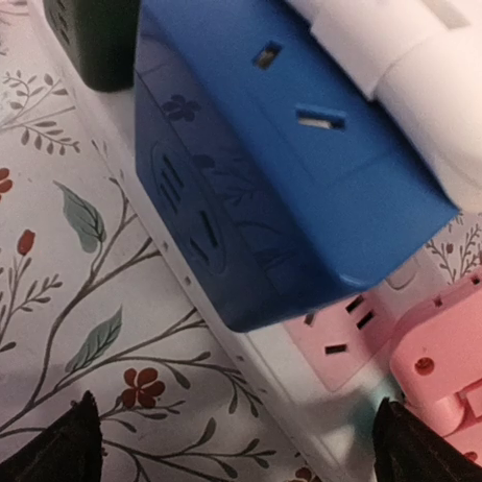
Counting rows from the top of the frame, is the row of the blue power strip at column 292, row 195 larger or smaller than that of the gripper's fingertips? smaller
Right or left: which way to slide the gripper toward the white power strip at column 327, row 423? right
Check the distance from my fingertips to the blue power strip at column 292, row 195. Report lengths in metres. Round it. 0.08
